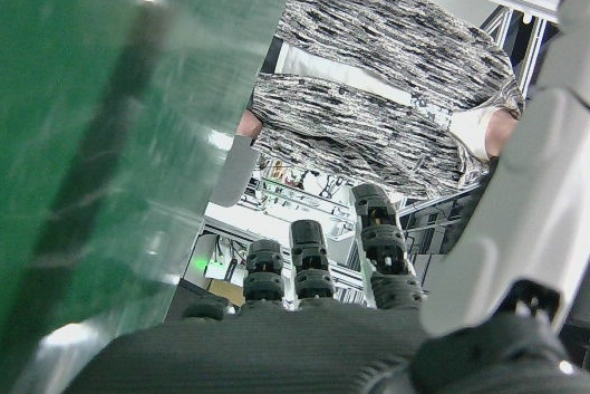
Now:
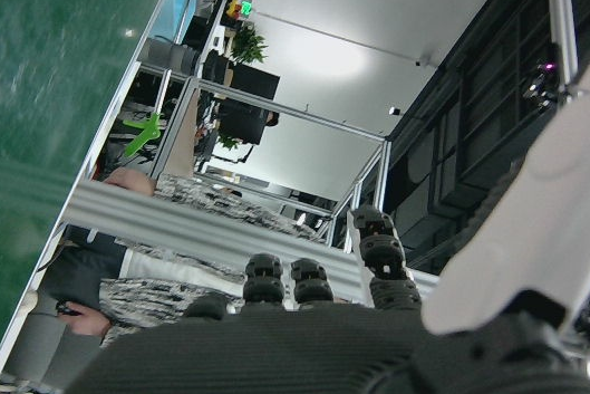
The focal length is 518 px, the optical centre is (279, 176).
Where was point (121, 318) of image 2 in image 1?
[275, 117]
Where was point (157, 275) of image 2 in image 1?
[317, 71]
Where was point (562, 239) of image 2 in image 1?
moved
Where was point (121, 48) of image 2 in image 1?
out of view
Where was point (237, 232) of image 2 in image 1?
out of view
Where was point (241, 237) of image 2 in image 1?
out of view
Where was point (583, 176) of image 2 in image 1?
moved
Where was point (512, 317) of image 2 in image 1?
on the gripper
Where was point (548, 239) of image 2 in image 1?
moved
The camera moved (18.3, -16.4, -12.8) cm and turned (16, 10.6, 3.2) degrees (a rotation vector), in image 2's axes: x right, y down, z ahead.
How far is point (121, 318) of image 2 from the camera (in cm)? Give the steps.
In image 1: (275, 117)
Lens distortion: small
With the camera's turn undone = (275, 117) rotated by (-16, -10.6, -3.2) degrees = (178, 266)
Shift in x = 178 − 121 = 57 px
Pixels from centre = 178 − 279 = -101 px
Depth = (focal length × move right − pixels from centre × move ahead) / shift = (518 × 18.3 − (-101) × (-12.8)) / 57 = (9479.4 − 1292.8) / 57 = 8186.6 / 57 = 143.6 cm
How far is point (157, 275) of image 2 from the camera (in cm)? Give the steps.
In image 1: (317, 71)
Lens distortion: small
With the camera's turn undone = (317, 71) rotated by (-16, -10.6, -3.2) degrees = (219, 218)
Shift in x = 219 − 157 = 62 px
Pixels from centre = 219 − 279 = -60 px
Depth = (focal length × move right − pixels from centre × move ahead) / shift = (518 × 18.3 − (-60) × (-12.8)) / 62 = (9479.4 − 768) / 62 = 8711.4 / 62 = 140.5 cm
